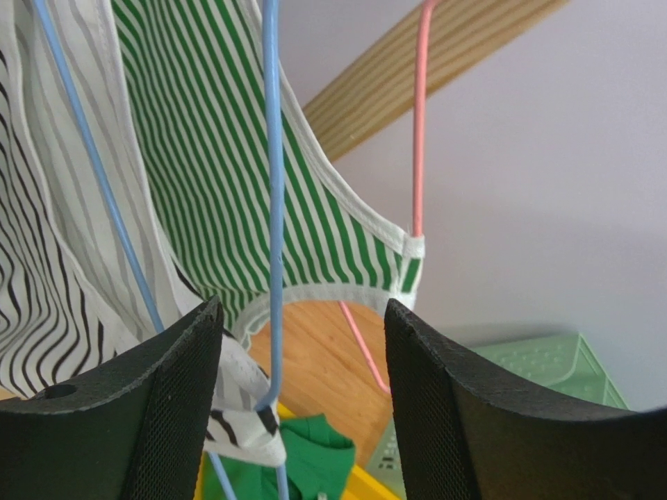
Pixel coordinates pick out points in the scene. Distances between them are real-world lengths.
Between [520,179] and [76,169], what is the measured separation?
461mm

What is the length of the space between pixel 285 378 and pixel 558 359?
1.244 feet

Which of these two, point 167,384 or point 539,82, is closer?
point 167,384

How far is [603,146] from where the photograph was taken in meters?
0.47

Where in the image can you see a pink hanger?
(420,126)

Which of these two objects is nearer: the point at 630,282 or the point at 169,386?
the point at 169,386

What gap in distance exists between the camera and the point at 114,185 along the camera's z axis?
0.609 ft

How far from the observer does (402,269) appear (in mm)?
232

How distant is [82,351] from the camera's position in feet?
0.76

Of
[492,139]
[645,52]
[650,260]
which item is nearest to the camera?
[645,52]

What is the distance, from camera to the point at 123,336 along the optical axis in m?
0.20

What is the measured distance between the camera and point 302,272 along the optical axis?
270 mm

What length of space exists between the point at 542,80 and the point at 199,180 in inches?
13.62

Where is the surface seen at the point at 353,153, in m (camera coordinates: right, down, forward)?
(0.024, -0.122, 0.572)

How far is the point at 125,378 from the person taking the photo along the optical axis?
0.08 m

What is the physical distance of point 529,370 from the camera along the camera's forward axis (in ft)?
2.15

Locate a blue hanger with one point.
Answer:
(275, 209)

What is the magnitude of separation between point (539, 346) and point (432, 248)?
0.711ft

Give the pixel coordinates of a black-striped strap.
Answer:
[246, 401]

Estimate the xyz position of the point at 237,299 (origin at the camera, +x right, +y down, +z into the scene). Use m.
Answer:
(-0.068, 0.035, 0.315)
